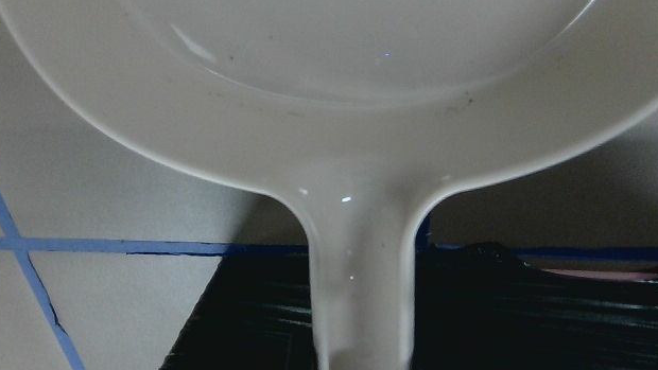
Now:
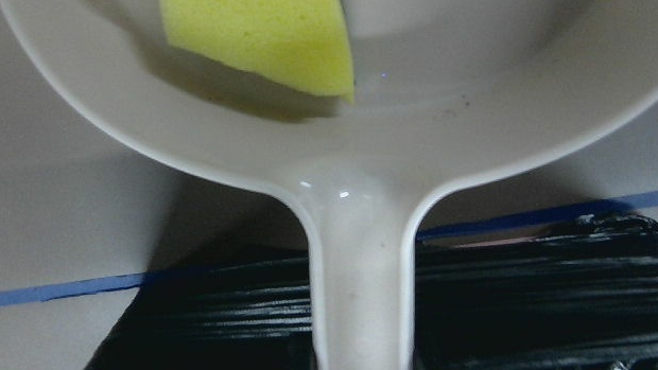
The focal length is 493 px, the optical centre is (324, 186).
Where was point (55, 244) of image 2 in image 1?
[145, 205]
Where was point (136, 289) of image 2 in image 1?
[219, 258]
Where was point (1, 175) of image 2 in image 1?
[98, 133]
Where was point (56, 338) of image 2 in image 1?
[137, 288]
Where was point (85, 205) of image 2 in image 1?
[178, 173]
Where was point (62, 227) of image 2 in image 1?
[153, 190]
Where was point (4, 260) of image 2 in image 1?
[95, 212]
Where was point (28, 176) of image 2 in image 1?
hidden
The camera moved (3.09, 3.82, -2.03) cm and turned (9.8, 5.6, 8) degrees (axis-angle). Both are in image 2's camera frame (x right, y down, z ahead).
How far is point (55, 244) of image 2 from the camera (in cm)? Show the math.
In image 1: (145, 205)
Lens distortion: small
Corrected for the turn = (145, 205) rotated by (-9.8, -5.6, -8) degrees = (94, 324)
Parallax in y = 324 - 244 = 80 px
Pixels from centre = 324 - 186 = 138 px
Depth = (focal length × move down - pixels from centre × move ahead) / parallax = (493 × 3.82 - 138 × (-2.03)) / 80 = (1883.26 - (-280.14)) / 80 = 2163.4 / 80 = 27.0 cm
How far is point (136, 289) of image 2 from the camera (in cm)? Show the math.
In image 1: (219, 258)
Lens distortion: small
Corrected for the turn = (219, 258) rotated by (-9.8, -5.6, -8) degrees = (180, 369)
Parallax in y = 369 - 289 = 80 px
Pixels from centre = 369 - 186 = 183 px
Depth = (focal length × move down - pixels from centre × move ahead) / parallax = (493 × 3.82 - 183 × (-2.03)) / 80 = (1883.26 - (-371.49)) / 80 = 2254.75 / 80 = 28.2 cm
